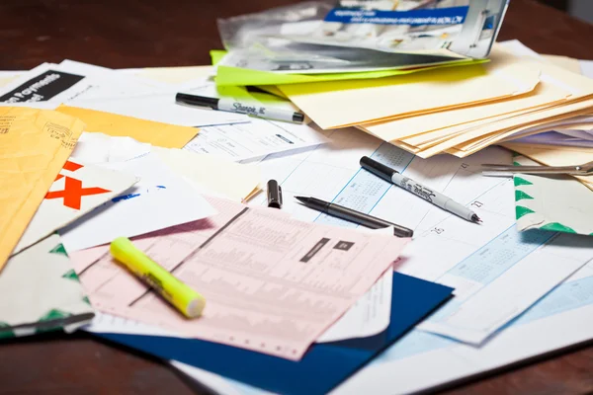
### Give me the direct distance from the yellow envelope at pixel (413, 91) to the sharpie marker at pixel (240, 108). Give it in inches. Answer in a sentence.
distance from the yellow envelope at pixel (413, 91) to the sharpie marker at pixel (240, 108) is roughly 7.1 inches

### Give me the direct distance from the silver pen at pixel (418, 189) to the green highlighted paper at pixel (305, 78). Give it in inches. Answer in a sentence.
distance from the silver pen at pixel (418, 189) to the green highlighted paper at pixel (305, 78) is roughly 8.3 inches

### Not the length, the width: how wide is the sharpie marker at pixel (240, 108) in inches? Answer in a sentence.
Edge to edge, the sharpie marker at pixel (240, 108) spans 0.5 inches.

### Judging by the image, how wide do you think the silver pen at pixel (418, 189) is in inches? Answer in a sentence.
The physical width of the silver pen at pixel (418, 189) comes out to 0.4 inches.

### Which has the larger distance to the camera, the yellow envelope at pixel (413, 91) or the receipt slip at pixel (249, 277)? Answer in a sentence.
Between the yellow envelope at pixel (413, 91) and the receipt slip at pixel (249, 277), the one lying at greater depth is the yellow envelope.

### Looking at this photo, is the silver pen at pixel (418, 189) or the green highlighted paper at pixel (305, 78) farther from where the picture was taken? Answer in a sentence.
Of the silver pen at pixel (418, 189) and the green highlighted paper at pixel (305, 78), the one farther from the camera is the green highlighted paper.

